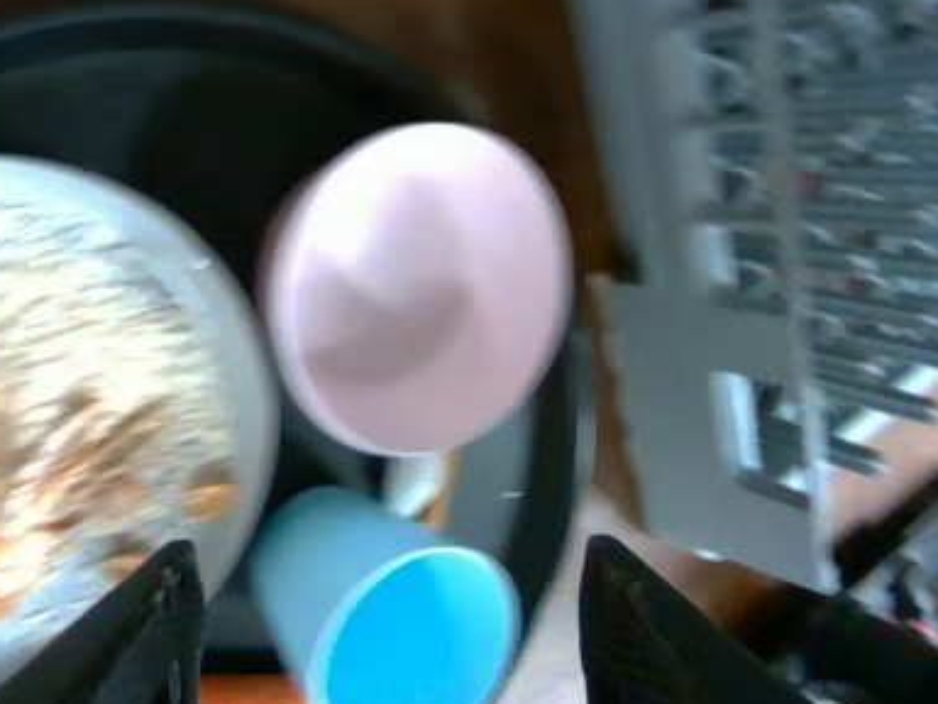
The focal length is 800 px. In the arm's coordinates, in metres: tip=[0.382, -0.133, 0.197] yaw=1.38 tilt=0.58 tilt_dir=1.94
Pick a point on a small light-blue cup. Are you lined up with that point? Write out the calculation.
Small light-blue cup: at (360, 580)
Spot straight below the gripper: (108, 316)
Gap right in the picture ≈ 0.060 m
Gap up in the picture ≈ -0.077 m
Picture right, in the arm's axes = (cos(yaw), sin(yaw)) = (cos(1.38), sin(1.38)) = (0.190, 0.982)
Picture up, in the arm's axes = (-sin(yaw), cos(yaw)) = (-0.982, 0.190)
Move = gap right × picture right + gap up × picture up = 0.060 × (0.190, 0.982) + (-0.077) × (-0.982, 0.190) = (0.087, 0.044) m
Goal = tip + move = (0.382, -0.133) + (0.087, 0.044) = (0.469, -0.089) m
Length of the move = √(0.087² + 0.044²) = 0.097 m
Lined up (within 0.02 m)? 0.097 ≥ 0.02, so no
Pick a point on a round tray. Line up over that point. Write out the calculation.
Round tray: at (196, 99)
Spot straight below the gripper: (108, 316)
Gap right in the picture ≈ 0.034 m
Gap up in the picture ≈ 0.073 m
Picture right, in the arm's axes = (cos(yaw), sin(yaw)) = (cos(1.38), sin(1.38)) = (0.190, 0.982)
Picture up, in the arm's axes = (-sin(yaw), cos(yaw)) = (-0.982, 0.190)
Move = gap right × picture right + gap up × picture up = 0.034 × (0.190, 0.982) + 0.073 × (-0.982, 0.190) = (-0.065, 0.047) m
Goal = tip + move = (0.382, -0.133) + (-0.065, 0.047) = (0.317, -0.086) m
Length of the move = √((-0.065)² + 0.047²) = 0.080 m
Lined up already (within 0.02 m)? 0.080 ≥ 0.02, so no
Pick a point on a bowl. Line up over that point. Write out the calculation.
Bowl: at (414, 272)
Spot straight below the gripper: (108, 316)
Gap right in the picture ≈ 0.123 m
Gap up in the picture ≈ 0.006 m
Picture right, in the arm's axes = (cos(yaw), sin(yaw)) = (cos(1.38), sin(1.38)) = (0.190, 0.982)
Picture up, in the arm's axes = (-sin(yaw), cos(yaw)) = (-0.982, 0.190)
Move = gap right × picture right + gap up × picture up = 0.123 × (0.190, 0.982) + 0.006 × (-0.982, 0.190) = (0.017, 0.122) m
Goal = tip + move = (0.382, -0.133) + (0.017, 0.122) = (0.399, -0.011) m
Length of the move = √(0.017² + 0.122²) = 0.123 m
Lined up already (within 0.02 m)? 0.123 ≥ 0.02, so no
